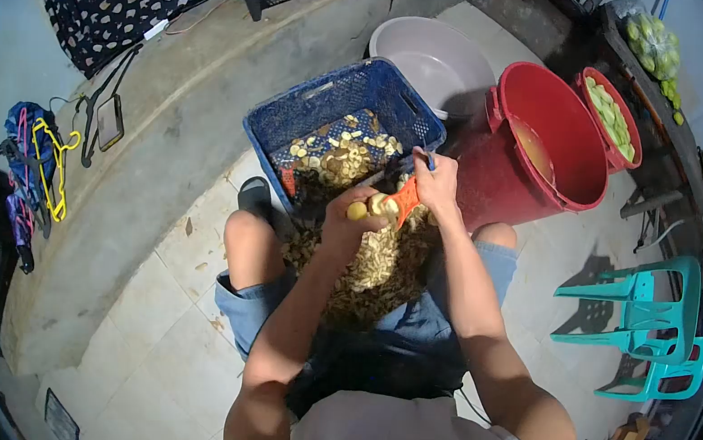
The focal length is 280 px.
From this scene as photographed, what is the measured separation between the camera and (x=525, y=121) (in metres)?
0.81

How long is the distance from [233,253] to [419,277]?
704mm

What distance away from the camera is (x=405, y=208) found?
437 millimetres

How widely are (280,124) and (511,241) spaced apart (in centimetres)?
73.6

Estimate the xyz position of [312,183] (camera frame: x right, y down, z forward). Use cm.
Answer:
(-13.9, -12.7, 96.7)

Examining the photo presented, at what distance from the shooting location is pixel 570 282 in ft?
3.58

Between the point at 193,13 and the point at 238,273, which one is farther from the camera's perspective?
the point at 193,13

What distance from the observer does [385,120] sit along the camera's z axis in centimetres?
101.2

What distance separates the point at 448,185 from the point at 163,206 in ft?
2.67

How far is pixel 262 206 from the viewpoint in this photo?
2.993 ft

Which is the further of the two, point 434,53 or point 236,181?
point 434,53

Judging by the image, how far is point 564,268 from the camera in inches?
40.91

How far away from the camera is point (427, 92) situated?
4.013 ft

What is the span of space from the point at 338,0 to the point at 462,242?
2.563 ft

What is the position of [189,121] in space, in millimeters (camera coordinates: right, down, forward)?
(-432, -250, 605)

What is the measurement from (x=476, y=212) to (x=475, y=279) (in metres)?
0.49

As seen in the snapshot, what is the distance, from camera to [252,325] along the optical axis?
0.42 m

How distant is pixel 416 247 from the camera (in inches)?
36.86

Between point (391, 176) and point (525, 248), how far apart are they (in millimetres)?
691

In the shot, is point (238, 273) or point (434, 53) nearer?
point (238, 273)

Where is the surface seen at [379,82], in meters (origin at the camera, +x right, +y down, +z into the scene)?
(0.097, -0.476, 0.876)

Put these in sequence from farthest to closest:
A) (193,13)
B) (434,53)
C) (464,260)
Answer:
(434,53), (193,13), (464,260)

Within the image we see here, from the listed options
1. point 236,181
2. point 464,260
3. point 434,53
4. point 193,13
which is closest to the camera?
point 464,260
